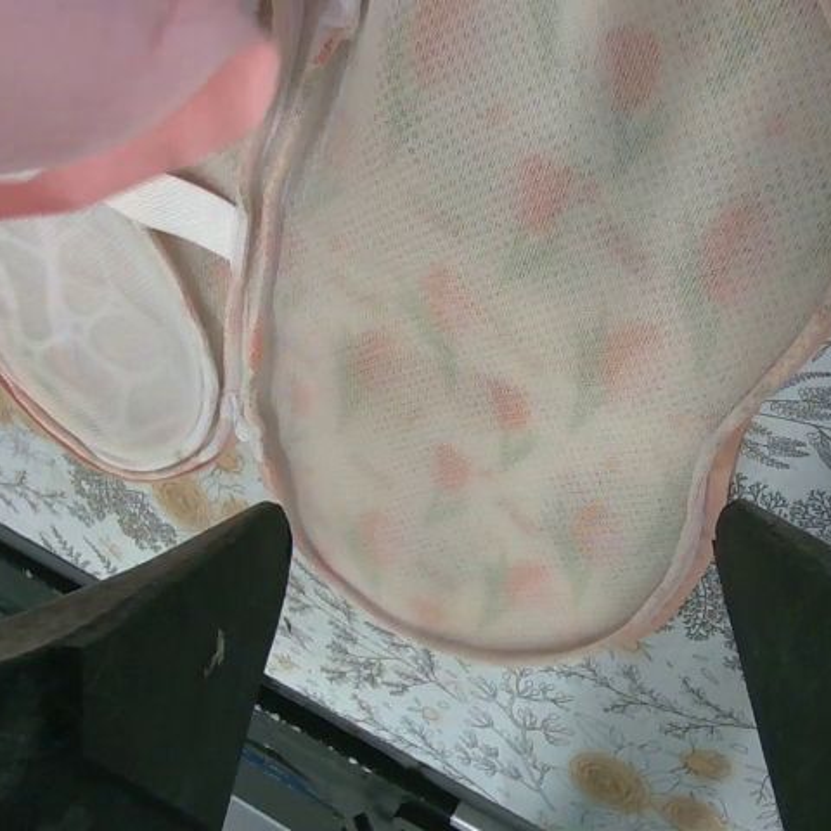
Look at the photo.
the pale-pink strap distance from fingertips: 17.9 centimetres
